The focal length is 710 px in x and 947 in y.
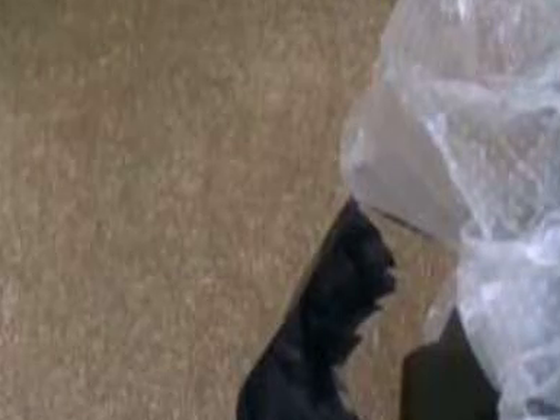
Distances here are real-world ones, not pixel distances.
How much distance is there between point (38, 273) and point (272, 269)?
127mm

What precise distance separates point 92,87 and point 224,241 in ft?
0.359

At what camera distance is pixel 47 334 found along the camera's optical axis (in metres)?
0.420

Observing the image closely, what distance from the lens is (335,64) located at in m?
0.483

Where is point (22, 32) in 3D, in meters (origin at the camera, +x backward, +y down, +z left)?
(-0.486, -0.077, 0.150)

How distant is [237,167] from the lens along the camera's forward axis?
0.457 metres

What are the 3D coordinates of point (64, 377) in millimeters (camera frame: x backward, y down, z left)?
(-412, 69, 113)

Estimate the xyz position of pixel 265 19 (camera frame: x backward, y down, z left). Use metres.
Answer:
(-0.493, -0.092, 0.006)

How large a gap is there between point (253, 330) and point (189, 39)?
0.500 feet

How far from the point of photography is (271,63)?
0.482 m

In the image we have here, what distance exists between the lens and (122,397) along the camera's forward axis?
1.337ft

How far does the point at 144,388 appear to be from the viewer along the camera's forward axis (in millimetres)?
409

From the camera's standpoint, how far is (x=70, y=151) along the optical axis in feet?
1.506

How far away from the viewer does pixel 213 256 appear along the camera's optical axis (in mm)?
436

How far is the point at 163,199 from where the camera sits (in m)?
0.448

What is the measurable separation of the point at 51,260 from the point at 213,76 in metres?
0.128

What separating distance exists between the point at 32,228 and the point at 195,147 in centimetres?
9.7
